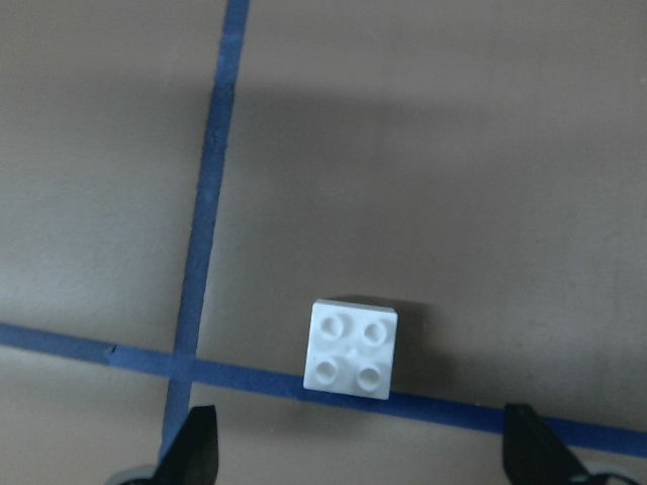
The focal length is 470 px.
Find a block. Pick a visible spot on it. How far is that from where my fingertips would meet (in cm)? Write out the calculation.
Where the fingertips would meet: at (362, 412), depth ≈ 16.0 cm
Block: at (351, 343), depth ≈ 16.5 cm
Ahead = object depth - fingertip depth = 16.5 - 16.0 = 0.5 cm
Right of the fingertips ≈ -0.4 cm
Down from the fingertips ≈ -2.3 cm
Distance = sqrt(ahead^2 + right^2 + down^2) = sqrt(0.5^2 + (-0.4)^2 + (-2.3)^2) = 2.4 cm
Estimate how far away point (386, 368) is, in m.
0.164
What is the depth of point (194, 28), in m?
0.185
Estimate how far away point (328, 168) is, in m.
0.178
